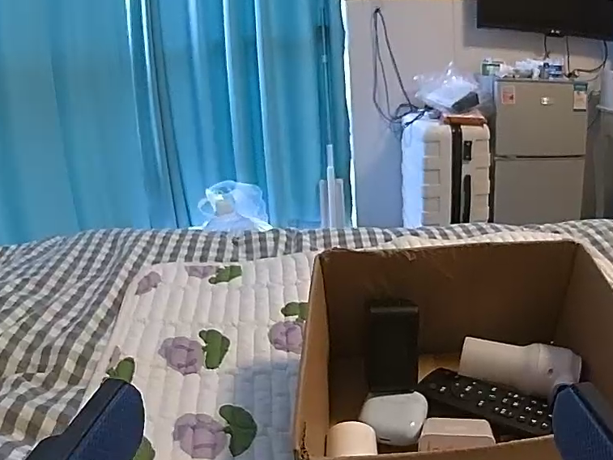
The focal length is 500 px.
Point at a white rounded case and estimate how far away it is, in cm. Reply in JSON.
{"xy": [395, 410], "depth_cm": 34.7}
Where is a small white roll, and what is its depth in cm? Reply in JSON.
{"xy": [352, 438], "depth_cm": 31.5}
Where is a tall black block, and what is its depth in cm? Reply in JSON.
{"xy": [393, 345], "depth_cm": 36.3}
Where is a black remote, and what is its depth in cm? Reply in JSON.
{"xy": [488, 402], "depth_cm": 34.7}
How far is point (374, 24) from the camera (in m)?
2.00
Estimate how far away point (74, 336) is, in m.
0.39
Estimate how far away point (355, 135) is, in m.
2.18
